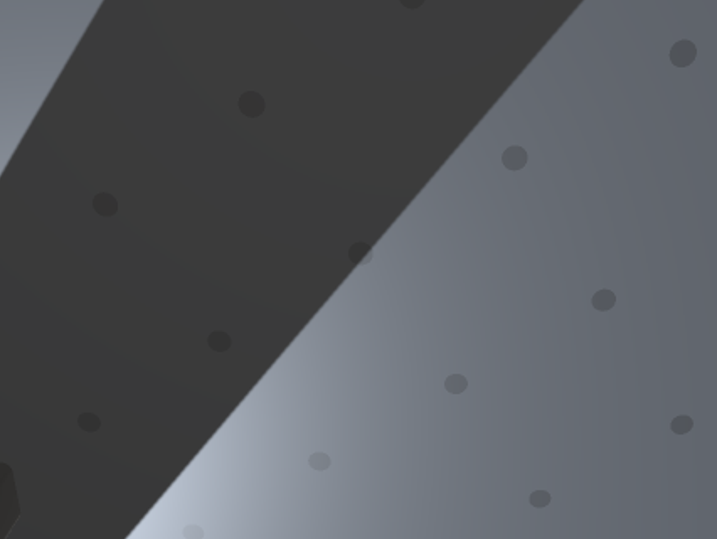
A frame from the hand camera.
how far is it point 446,9 to point 194,42
Measure in centimeters. Leave out the unit.
=> 6
From where the camera is, is point 78,458 the more distant one compared to point 446,9?
=> yep
How far does the camera sit from point 204,256, in centimeters? Leave out the unit.
=> 21
How far away does point 404,189 sit from the point where this was shot, in centimeters? Leave out the unit.
=> 20
For this image, determine the depth of point 194,42. Measure in centimeters. Leave out the unit.
=> 19
